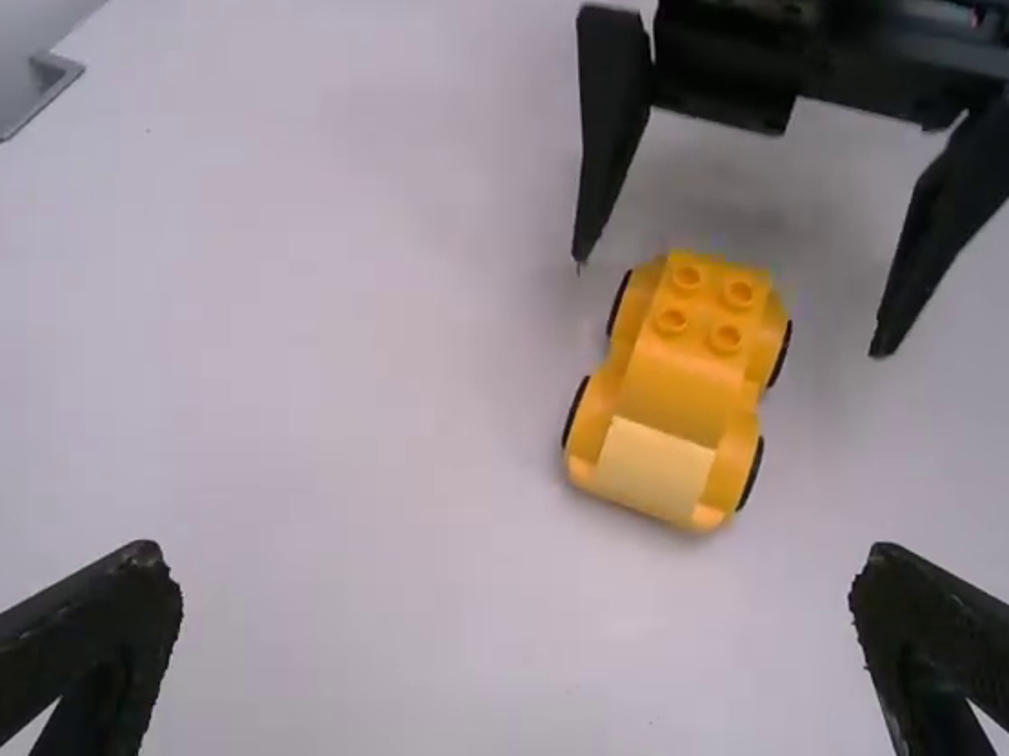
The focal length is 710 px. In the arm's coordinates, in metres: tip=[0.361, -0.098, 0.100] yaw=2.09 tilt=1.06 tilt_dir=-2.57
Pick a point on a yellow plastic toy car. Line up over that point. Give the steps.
Yellow plastic toy car: pixel (660, 438)
Going straight down, the gripper lands at: (552, 704)
Gap right in the image: about 0.035 m
Gap up in the image: about 0.066 m
Image right, in the arm's axes = (cos(yaw), sin(yaw)) = (cos(2.09), sin(2.09)) = (-0.496, 0.868)
Image up, in the arm's axes = (-sin(yaw), cos(yaw)) = (-0.868, -0.496)
Move = gap right * image right + gap up * image up = 0.035 * (-0.496, 0.868) + 0.066 * (-0.868, -0.496) = (-0.075, -0.002) m
Goal = tip + move = (0.361, -0.098) + (-0.075, -0.002) = (0.286, -0.100) m
Length of the move = sqrt((-0.075)^2 + (-0.002)^2) = 0.075 m
Already lined up (within 0.02 m)? 0.075 >= 0.02, so no
